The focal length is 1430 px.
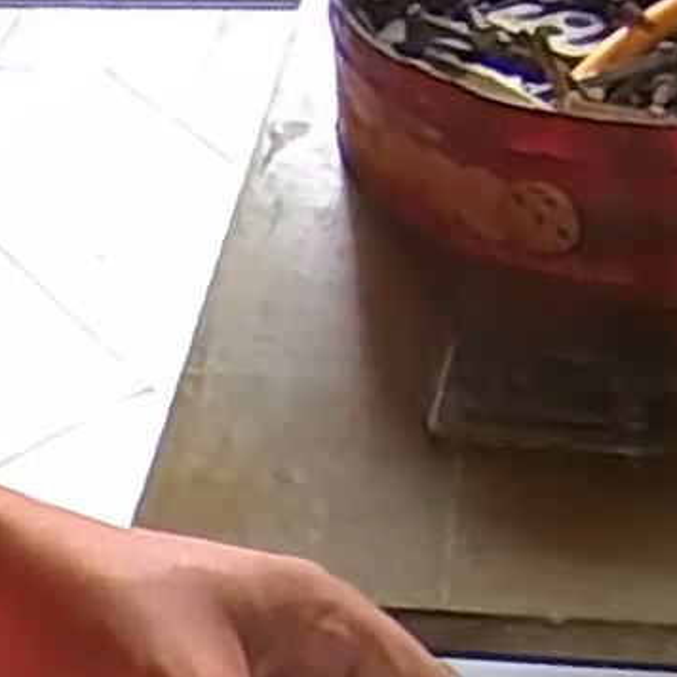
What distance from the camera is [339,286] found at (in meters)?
0.527

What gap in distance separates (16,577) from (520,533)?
161 mm

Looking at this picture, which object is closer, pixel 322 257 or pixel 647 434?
pixel 647 434

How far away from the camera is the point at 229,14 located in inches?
108.97

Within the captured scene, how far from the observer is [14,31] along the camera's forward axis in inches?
103.37

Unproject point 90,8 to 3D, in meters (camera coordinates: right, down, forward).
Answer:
(-0.478, -0.635, 2.806)

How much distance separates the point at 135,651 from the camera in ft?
1.025

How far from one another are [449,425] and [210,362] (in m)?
0.090

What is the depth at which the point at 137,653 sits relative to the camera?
0.312m

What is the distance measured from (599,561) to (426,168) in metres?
0.167

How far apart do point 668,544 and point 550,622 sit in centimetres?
4.2

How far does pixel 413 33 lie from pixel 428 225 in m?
0.107

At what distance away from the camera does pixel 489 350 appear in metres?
0.478

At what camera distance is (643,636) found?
1.311ft

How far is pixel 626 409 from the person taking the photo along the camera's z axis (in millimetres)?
448

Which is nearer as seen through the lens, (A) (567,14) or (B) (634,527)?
(B) (634,527)

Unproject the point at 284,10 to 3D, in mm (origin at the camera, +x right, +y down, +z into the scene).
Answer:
(-98, -598, 2651)

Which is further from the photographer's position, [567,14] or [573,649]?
[567,14]

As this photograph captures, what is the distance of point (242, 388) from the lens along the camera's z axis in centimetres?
48.4

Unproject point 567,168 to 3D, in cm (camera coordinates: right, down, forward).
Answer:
(7.6, -5.6, 47.3)

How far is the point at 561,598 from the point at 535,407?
7.6 centimetres
